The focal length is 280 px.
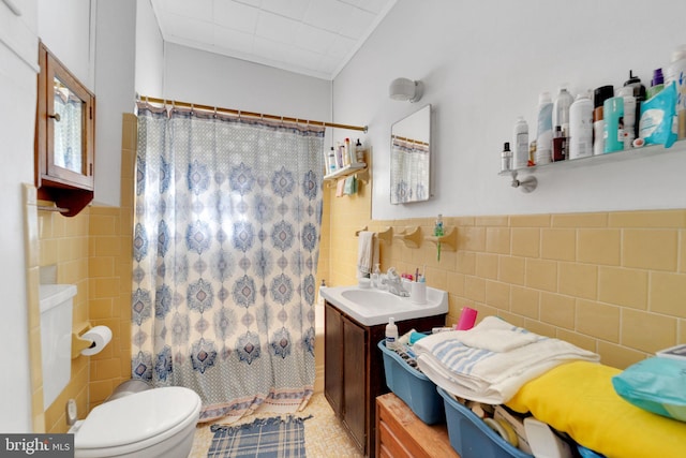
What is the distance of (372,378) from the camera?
137 cm

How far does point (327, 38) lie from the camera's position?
2453 millimetres

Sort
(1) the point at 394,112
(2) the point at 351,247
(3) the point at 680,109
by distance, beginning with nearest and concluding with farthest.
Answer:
(3) the point at 680,109 < (1) the point at 394,112 < (2) the point at 351,247

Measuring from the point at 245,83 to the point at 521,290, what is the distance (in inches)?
115

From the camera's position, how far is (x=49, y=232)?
1.32 m

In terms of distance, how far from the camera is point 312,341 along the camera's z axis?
2.13m

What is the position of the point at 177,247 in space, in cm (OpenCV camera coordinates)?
(-108, 12, 183)

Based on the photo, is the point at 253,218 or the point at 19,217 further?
the point at 253,218

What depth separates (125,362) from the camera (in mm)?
1758

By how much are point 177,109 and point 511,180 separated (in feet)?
6.46

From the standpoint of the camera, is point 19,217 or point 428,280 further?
point 428,280

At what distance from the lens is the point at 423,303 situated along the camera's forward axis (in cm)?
157

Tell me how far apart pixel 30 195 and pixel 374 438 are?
1644 millimetres

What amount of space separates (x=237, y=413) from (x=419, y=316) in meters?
1.44

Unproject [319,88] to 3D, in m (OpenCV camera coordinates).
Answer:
(-0.25, -1.54, 3.06)

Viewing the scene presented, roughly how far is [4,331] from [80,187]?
108 centimetres

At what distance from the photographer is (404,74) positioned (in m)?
1.92

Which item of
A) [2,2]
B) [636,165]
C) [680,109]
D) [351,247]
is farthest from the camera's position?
[351,247]

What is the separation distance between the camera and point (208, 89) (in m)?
2.67

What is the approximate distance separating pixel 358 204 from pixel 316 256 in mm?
686

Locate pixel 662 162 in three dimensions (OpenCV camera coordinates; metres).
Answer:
(0.93, -0.19, 0.81)

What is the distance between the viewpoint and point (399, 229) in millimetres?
1945
